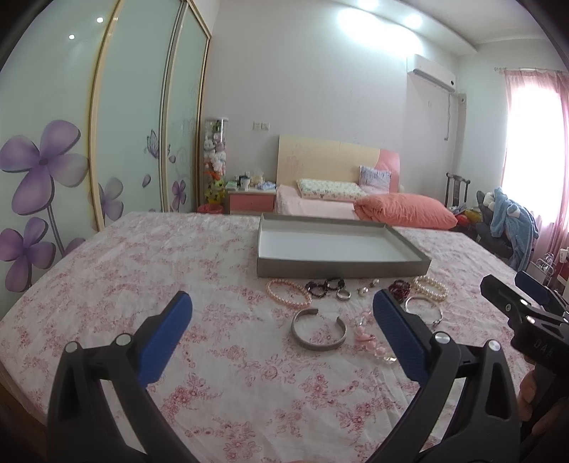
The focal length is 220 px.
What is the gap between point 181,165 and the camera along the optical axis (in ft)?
5.786

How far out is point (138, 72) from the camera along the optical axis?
31.70 inches

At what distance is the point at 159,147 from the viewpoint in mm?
1320

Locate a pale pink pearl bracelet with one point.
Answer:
[289,293]

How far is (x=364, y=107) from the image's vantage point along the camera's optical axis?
2.128 meters

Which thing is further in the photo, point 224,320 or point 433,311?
point 433,311

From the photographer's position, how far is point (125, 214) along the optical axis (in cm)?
100.0

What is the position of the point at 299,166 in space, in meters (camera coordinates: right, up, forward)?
(0.171, 0.706, 2.280)

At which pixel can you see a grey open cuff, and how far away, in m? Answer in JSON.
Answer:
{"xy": [319, 329], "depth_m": 0.242}

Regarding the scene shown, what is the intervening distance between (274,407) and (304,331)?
0.104m

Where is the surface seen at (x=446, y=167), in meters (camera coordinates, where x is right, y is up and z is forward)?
(2.416, 0.956, 2.469)

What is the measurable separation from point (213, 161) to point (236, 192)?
1.362 ft

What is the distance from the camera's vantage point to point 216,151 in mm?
2030

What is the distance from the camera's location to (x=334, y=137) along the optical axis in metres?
2.254

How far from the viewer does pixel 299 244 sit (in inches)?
17.66

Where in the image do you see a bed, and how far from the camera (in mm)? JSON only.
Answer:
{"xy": [142, 285], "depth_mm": 272}

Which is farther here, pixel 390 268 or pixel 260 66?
pixel 260 66

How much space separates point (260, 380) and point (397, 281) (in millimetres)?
281

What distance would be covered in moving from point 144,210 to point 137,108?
66.7 centimetres

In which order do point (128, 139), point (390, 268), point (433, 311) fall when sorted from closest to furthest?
point (433, 311), point (390, 268), point (128, 139)
